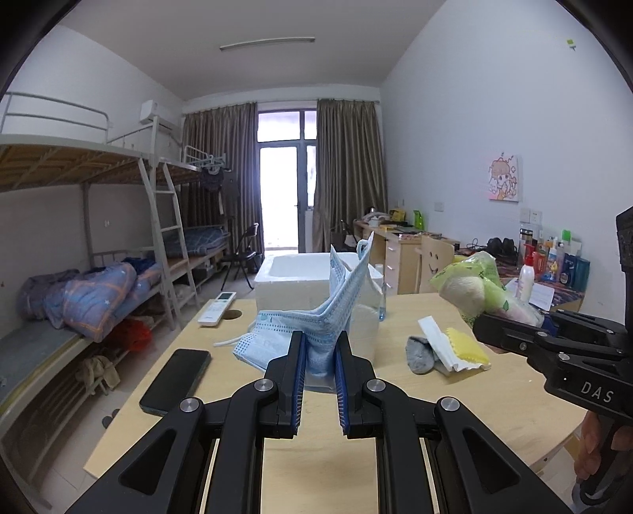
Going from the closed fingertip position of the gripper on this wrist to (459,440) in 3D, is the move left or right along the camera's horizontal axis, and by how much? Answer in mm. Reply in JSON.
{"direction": "right", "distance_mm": 40}

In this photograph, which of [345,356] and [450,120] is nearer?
[345,356]

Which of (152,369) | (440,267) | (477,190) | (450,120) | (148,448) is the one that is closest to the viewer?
(148,448)

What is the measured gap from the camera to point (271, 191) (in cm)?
371.3

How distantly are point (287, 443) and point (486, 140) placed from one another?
1.928 meters

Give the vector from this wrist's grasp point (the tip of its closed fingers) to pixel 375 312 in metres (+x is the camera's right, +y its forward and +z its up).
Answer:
(0.082, 0.211, -0.018)

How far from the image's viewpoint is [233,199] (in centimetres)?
337.4

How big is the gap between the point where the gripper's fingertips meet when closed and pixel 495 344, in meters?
0.128

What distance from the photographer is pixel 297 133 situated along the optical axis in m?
3.457

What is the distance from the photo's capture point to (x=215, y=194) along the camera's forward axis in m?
3.451

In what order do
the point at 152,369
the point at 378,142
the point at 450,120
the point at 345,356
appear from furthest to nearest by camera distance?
the point at 378,142, the point at 450,120, the point at 152,369, the point at 345,356

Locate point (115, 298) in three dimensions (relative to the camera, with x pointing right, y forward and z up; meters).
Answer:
(-1.102, 0.986, -0.124)

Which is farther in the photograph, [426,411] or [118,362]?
[118,362]

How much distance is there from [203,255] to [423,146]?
283.4 centimetres

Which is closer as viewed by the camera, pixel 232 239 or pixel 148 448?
pixel 148 448

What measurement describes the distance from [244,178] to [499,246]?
3.455m

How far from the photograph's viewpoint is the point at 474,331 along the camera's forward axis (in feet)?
0.494

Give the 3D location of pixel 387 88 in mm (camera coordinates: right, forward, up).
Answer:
(1063, 2792, 2844)

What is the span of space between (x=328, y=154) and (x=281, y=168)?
2.567ft

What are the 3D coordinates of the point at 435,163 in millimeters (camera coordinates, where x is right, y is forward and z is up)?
(1150, 2003, 1096)

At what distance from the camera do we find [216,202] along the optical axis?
3.493m

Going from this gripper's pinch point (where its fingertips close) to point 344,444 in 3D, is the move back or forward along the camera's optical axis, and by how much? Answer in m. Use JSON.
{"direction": "forward", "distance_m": 0.104}

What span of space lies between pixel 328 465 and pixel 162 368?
310mm

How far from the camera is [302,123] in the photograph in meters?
3.389

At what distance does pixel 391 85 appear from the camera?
104.00 inches

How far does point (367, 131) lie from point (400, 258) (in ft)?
8.610

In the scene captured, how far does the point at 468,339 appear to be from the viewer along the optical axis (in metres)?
0.382
